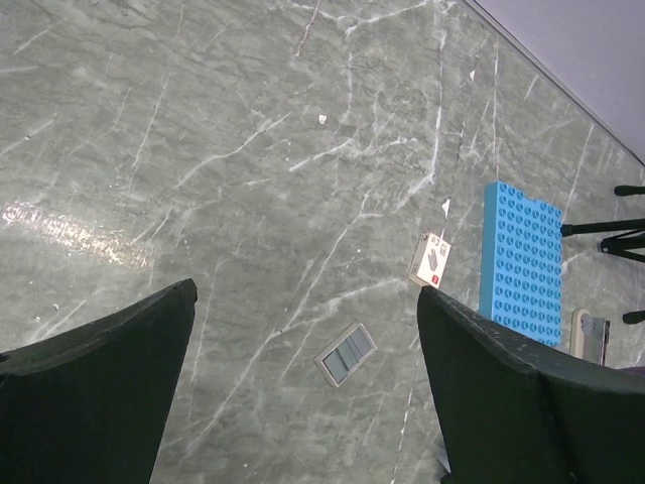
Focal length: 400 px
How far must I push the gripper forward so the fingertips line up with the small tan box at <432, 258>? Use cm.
17.1cm.
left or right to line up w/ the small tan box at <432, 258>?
I'm going with right.
